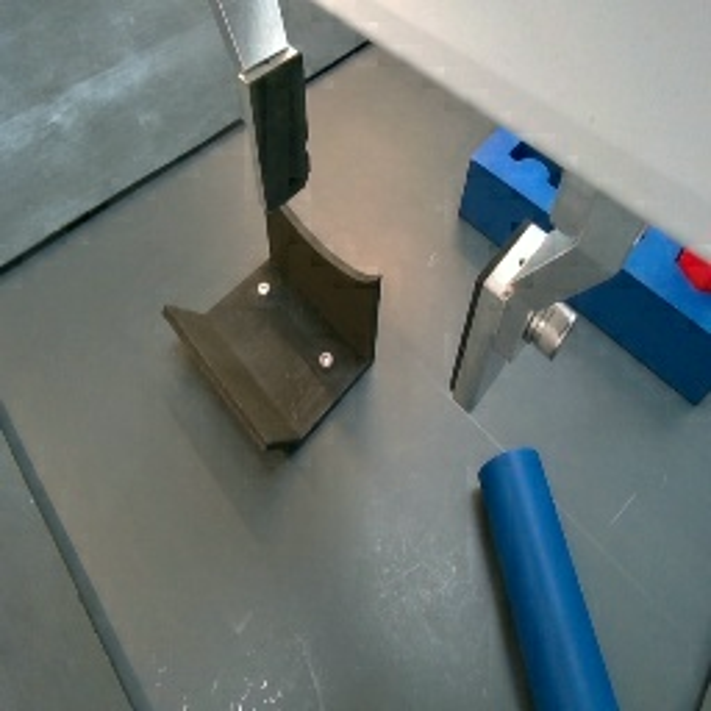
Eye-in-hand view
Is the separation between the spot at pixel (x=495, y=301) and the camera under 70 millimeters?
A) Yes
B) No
B)
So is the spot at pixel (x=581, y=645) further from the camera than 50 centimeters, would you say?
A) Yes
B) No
B)
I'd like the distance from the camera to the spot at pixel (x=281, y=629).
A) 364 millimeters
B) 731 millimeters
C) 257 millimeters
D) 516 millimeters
C)
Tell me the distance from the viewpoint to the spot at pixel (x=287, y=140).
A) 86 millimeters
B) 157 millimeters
B)
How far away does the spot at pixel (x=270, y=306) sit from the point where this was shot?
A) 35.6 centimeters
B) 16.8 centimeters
A)
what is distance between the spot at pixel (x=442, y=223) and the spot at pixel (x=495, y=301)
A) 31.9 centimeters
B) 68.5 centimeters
A)
